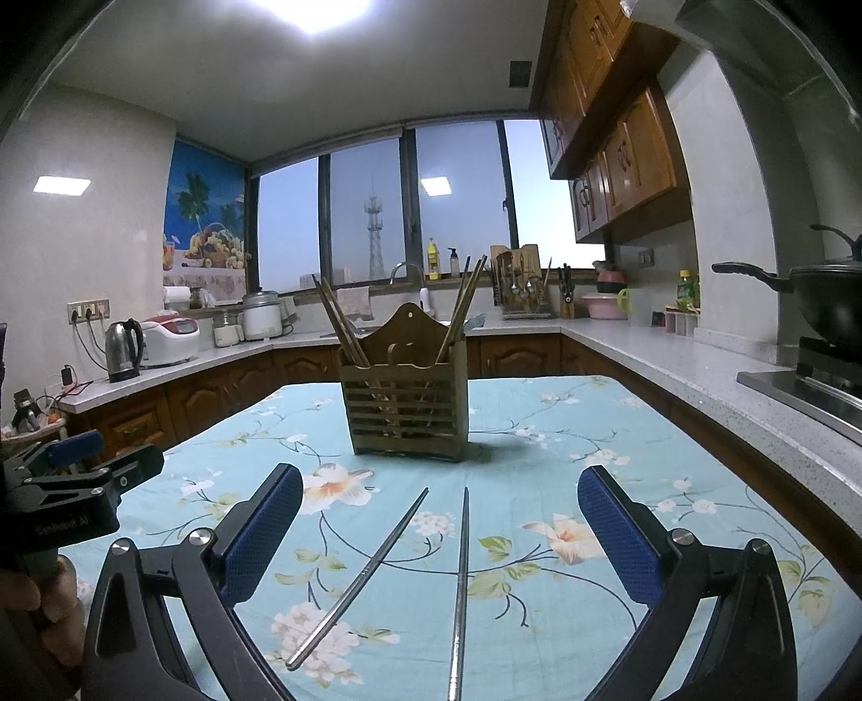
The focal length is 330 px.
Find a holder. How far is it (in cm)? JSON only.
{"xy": [406, 412], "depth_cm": 38.5}
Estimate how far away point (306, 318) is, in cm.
212.2
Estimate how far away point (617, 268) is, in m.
1.83
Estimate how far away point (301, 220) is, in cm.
216.5
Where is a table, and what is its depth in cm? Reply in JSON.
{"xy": [619, 426], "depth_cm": 41.5}
